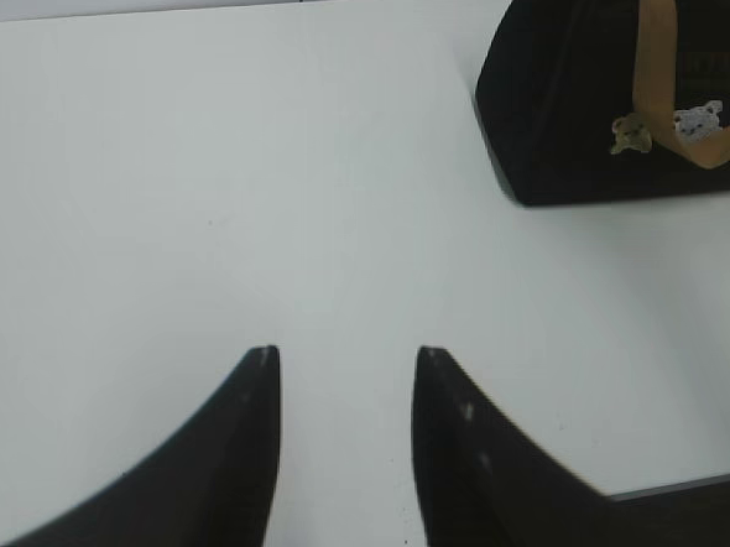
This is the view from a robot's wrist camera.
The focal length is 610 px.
How far to the left or right of where the gripper is pointing is the black bag near <582, 102>?
Answer: Something like 0.154 meters right.
Going 0.5 meters along the direction the fingers point: short of the black bag near <582, 102> still? True or false?
Answer: False
If I want the jaws centered on the black bag near <582, 102> vertically in the wrist view, how far up or down do I go?
Answer: The black bag near <582, 102> is 0.014 meters up.
